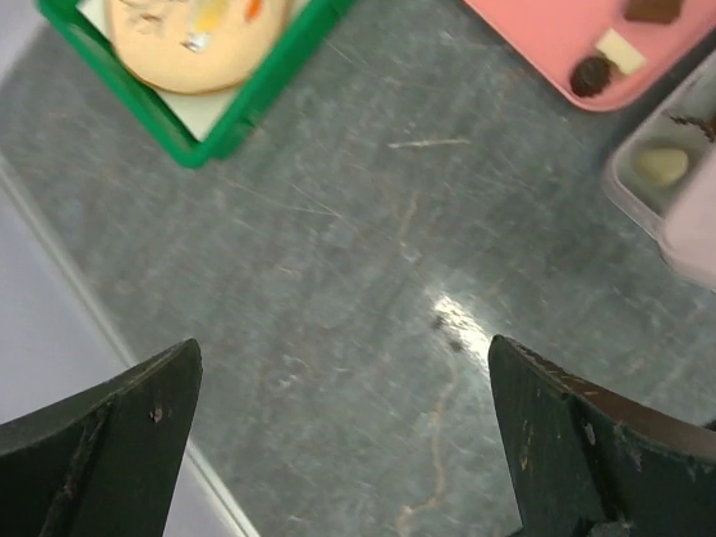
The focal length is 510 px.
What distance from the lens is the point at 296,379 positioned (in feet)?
1.586

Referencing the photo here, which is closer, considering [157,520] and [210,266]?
[157,520]

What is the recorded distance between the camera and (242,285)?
0.496 meters

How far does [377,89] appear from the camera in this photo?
44.8 cm

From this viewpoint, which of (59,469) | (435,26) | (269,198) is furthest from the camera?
(269,198)

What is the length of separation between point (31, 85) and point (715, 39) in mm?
657

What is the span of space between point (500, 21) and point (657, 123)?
145 millimetres

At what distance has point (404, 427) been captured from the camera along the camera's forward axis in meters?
0.454

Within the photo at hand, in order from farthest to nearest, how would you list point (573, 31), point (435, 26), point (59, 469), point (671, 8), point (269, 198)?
point (269, 198) > point (435, 26) > point (573, 31) > point (671, 8) > point (59, 469)

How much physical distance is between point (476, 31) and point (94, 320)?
489mm

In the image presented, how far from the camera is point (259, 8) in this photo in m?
0.452

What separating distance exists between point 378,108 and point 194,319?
0.276 meters

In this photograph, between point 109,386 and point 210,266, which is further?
point 210,266

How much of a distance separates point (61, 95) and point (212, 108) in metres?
0.212

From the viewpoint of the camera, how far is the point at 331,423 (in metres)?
0.475

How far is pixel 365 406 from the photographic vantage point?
46.4cm

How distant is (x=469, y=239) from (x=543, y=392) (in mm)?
332

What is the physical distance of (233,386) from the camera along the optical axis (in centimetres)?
50.4

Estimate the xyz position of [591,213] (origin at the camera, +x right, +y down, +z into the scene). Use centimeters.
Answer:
(18.5, -4.3, 40.2)

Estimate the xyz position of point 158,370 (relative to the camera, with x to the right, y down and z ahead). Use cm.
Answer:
(-4.6, 2.4, 11.5)

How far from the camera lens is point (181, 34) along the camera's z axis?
1.556ft

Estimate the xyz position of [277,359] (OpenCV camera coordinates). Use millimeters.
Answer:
(-79, 89, 489)

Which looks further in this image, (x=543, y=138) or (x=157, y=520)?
(x=543, y=138)
